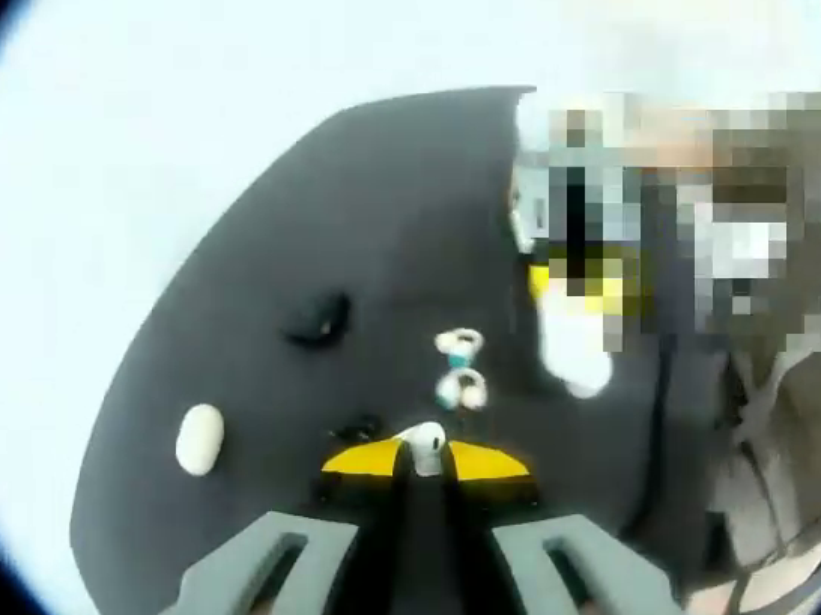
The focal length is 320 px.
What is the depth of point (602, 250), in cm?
18.9
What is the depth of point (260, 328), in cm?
27.0
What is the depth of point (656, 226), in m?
0.233
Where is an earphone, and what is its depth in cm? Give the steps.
Pixel: (454, 394)
Opposite edges: (436, 388), (486, 388)
Apparent size = 486 - 436 = 50 px
True size ≈ 3.0 cm
Depth = focal length * true size / apparent size = 320 * 3.0 / 50 = 19.2 cm
